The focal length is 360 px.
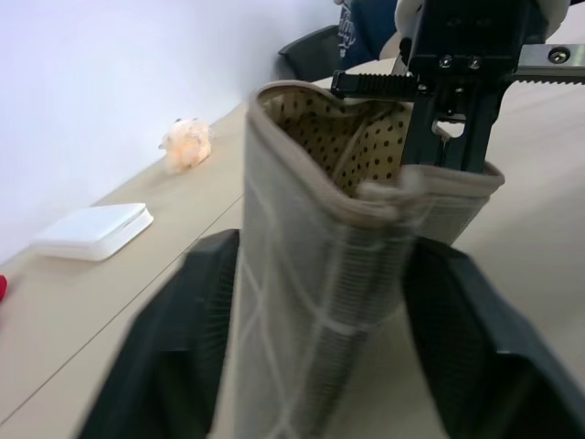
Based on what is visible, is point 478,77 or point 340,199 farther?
point 478,77

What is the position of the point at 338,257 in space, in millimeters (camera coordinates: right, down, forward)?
(10, 8, 77)

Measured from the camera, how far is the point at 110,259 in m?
0.392

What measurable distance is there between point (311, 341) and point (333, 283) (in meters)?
0.022

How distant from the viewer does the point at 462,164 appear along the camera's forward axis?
0.136 metres

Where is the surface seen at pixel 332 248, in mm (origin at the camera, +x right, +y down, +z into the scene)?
(9, 6, 76)

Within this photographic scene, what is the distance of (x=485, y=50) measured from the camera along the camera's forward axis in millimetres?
121

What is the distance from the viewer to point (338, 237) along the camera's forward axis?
7.4 cm

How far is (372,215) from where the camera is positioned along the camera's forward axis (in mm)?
69

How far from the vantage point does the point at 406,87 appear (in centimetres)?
13.9

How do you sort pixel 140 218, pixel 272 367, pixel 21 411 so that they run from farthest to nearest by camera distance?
pixel 140 218 → pixel 21 411 → pixel 272 367

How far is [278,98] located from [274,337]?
9.3cm

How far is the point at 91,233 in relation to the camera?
1.335ft

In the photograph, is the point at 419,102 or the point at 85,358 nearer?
the point at 419,102

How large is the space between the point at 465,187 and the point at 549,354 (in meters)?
0.062

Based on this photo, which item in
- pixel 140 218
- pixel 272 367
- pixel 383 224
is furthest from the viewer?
pixel 140 218

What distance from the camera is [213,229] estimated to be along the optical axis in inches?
13.89

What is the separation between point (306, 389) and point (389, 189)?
6.3 cm

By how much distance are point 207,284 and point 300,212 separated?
2.6 cm

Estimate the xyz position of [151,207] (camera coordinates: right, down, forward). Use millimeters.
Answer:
(-191, -19, 493)

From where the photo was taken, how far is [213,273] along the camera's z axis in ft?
0.251

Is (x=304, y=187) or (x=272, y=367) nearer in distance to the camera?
(x=304, y=187)

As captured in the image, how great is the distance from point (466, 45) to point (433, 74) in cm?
1.4
